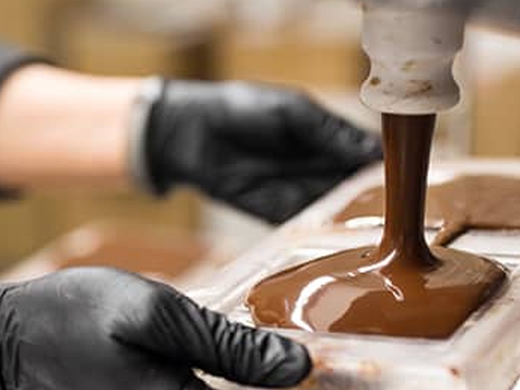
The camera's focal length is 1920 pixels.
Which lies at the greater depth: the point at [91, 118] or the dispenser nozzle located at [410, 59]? the point at [91, 118]
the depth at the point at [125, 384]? 83.4 centimetres
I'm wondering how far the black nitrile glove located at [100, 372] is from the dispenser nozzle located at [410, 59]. 18.9 centimetres
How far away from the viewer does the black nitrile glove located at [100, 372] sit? 83.8 centimetres
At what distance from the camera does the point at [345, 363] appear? 82.4 centimetres
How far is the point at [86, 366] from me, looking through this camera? 84.2 centimetres
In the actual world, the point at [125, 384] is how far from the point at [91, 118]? 48.3 centimetres
